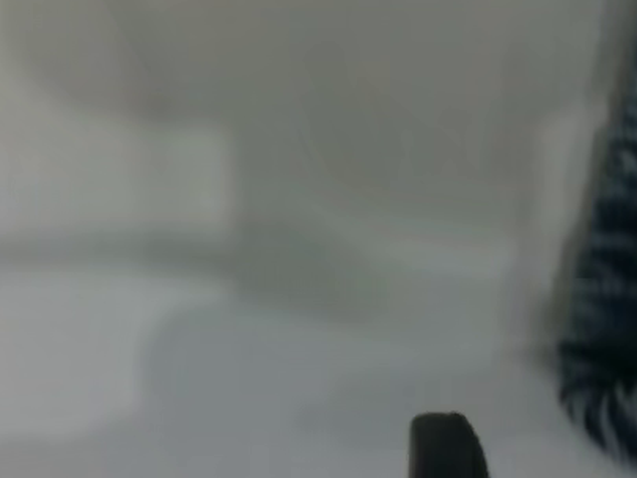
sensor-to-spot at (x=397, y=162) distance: 14.0 centimetres.
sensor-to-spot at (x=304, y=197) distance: 13.7 centimetres.
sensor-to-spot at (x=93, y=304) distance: 13.5 centimetres.
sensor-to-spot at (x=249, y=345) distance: 14.0 centimetres.
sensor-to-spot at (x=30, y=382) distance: 13.4 centimetres.
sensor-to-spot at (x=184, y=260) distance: 13.6 centimetres.
